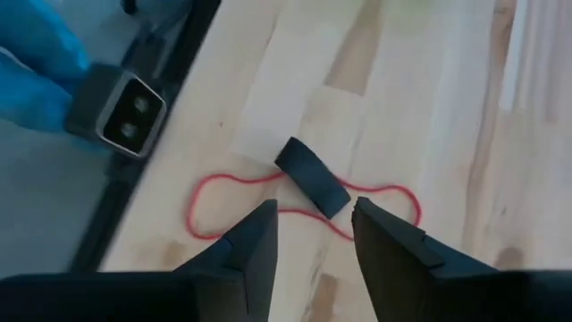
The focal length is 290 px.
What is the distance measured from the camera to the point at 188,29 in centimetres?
23.2

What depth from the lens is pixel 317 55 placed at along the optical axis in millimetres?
221

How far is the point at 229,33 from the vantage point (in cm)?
23.0

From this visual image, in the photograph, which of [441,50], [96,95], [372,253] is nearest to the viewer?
[372,253]

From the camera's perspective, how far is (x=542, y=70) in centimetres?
21.1

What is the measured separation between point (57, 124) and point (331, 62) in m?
0.180

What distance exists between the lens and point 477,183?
193 millimetres

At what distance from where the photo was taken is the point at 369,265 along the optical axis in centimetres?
8.7

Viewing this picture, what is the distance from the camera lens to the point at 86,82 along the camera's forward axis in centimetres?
16.3

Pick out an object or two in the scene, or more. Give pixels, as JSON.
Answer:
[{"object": "red band", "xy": [299, 204]}]

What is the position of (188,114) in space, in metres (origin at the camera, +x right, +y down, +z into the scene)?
(-0.077, -0.035, 0.215)

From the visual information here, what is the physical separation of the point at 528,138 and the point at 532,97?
32 millimetres

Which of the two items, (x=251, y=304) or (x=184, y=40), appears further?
(x=184, y=40)

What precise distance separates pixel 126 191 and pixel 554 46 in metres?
0.330

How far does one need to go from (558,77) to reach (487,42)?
5.4cm

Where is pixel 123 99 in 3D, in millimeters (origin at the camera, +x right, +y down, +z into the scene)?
(-99, -37, 169)

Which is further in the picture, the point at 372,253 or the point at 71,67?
the point at 71,67

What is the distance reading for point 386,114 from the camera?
0.682ft
